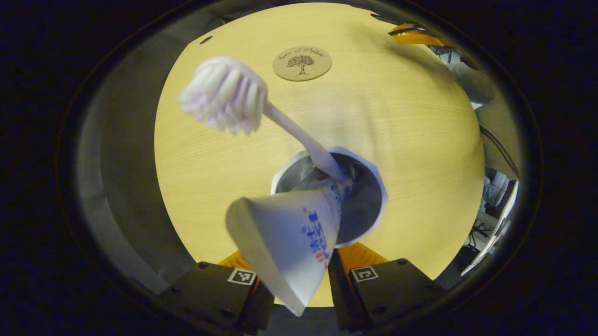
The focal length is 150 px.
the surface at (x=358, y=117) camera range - 215 millimeters
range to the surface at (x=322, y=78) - 215 millimeters
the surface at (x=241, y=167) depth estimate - 255 millimeters
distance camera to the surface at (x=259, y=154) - 247 millimeters
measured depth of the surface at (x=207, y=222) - 295 millimeters
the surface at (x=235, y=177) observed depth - 261 millimeters
